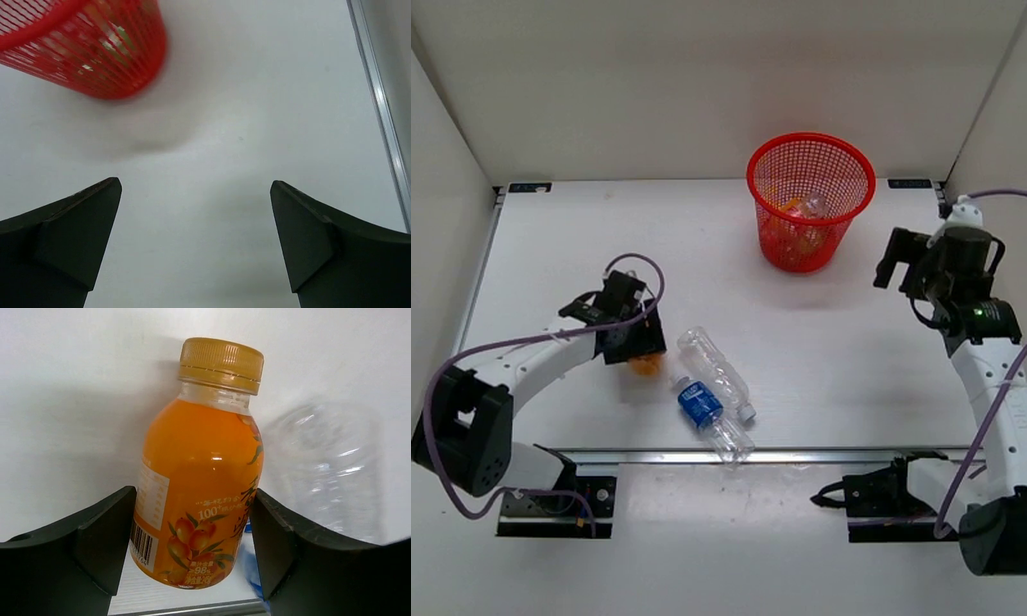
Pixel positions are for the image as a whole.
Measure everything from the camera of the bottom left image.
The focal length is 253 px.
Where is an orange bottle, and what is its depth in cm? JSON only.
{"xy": [199, 481], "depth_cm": 10.5}
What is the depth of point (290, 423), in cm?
19.8
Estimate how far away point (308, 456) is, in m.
0.215
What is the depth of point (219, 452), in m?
0.105
